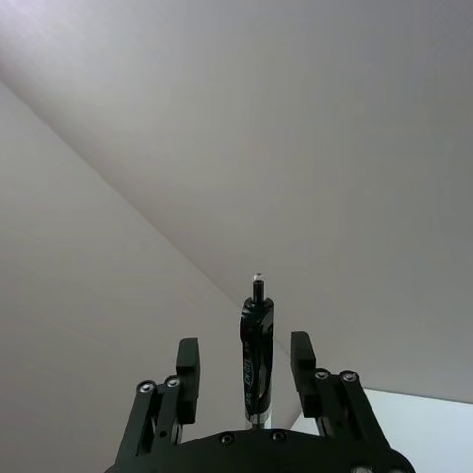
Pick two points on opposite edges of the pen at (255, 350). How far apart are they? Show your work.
True size ~ 1.3 cm
Endpoints: (242, 350), (273, 350)
Apparent size = 273 - 242 = 31 px
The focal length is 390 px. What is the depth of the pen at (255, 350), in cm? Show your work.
Distance from the camera = focal length * true size / apparent size = 390 * 1.3 / 31 = 16.4 cm
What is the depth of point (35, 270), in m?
0.72
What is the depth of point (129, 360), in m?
0.74
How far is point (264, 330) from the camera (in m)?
0.16
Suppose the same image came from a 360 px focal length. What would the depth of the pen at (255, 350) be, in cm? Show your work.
Distance from the camera = focal length * true size / apparent size = 360 * 1.3 / 31 = 15.1 cm
